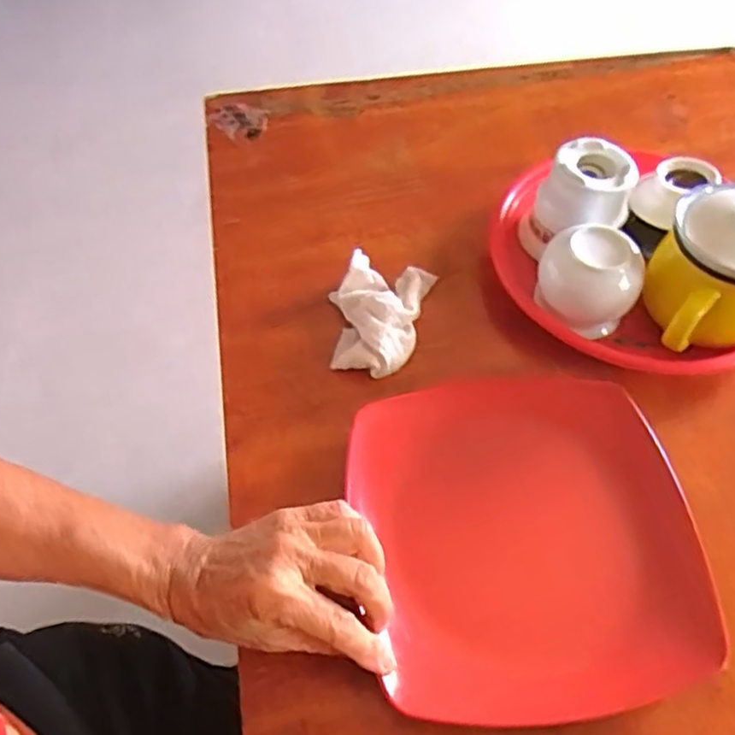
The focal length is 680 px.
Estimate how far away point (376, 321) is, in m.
0.49
